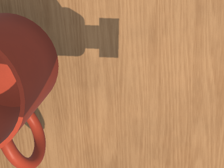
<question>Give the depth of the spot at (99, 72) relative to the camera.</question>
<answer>292 mm</answer>
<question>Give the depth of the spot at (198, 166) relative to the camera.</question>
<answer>314 mm</answer>
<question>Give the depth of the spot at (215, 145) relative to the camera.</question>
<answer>305 mm</answer>
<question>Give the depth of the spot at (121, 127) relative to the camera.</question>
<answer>307 mm</answer>
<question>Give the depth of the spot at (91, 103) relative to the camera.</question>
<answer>302 mm</answer>
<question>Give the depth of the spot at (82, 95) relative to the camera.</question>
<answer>301 mm</answer>
